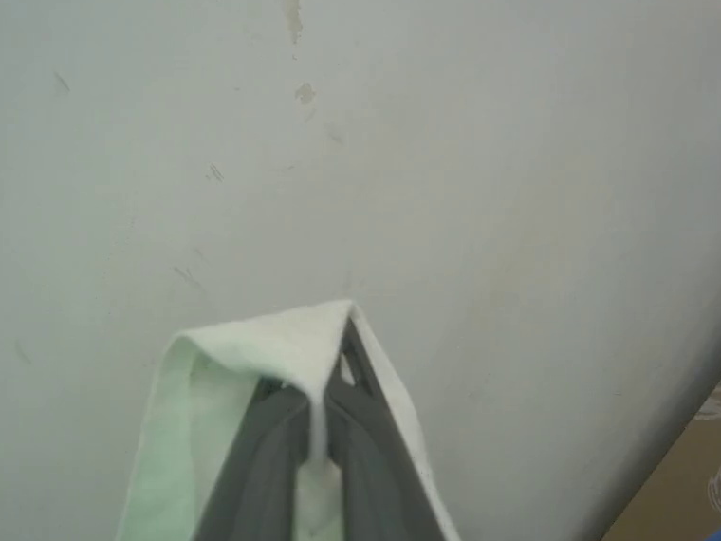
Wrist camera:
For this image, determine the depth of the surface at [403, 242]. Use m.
Approximately 0.514 m
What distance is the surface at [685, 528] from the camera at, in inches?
Approximately 34.6 in
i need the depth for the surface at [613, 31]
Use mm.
Approximately 527 mm
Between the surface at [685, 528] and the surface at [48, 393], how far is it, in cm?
Approximately 105.7 cm
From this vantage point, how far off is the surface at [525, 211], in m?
Approximately 0.582 m
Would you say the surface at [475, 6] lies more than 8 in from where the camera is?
Yes
